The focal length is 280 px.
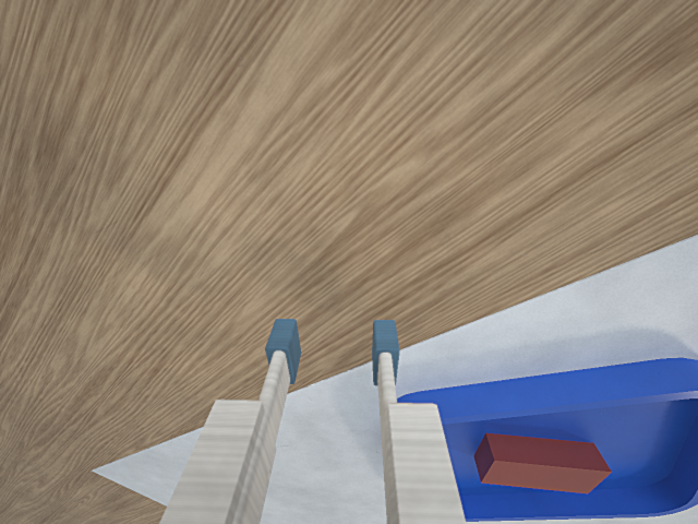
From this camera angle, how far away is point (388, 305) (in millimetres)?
137

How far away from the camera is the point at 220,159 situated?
4.20 inches

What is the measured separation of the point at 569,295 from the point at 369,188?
102 millimetres

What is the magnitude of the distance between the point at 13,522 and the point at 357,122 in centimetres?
68.7

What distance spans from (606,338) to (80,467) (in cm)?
44.0

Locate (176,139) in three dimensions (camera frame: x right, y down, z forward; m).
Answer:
(-0.064, -0.046, 0.104)

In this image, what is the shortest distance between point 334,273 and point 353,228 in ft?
0.081

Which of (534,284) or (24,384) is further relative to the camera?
(24,384)

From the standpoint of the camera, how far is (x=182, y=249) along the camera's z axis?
0.424 ft

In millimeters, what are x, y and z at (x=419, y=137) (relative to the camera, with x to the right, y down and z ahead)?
(24, -43, 97)

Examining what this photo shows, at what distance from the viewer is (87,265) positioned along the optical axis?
0.456 feet

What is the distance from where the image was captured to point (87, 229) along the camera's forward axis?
5.03 inches

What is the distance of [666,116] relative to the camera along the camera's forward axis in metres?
0.088

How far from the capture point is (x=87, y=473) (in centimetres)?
27.6

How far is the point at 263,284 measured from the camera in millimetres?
136

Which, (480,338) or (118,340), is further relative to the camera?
(118,340)

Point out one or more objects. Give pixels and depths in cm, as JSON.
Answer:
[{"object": "tray", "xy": [622, 435], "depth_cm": 17.0}, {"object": "block", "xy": [540, 463], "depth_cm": 16.6}]

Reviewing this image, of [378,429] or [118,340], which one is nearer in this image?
[118,340]
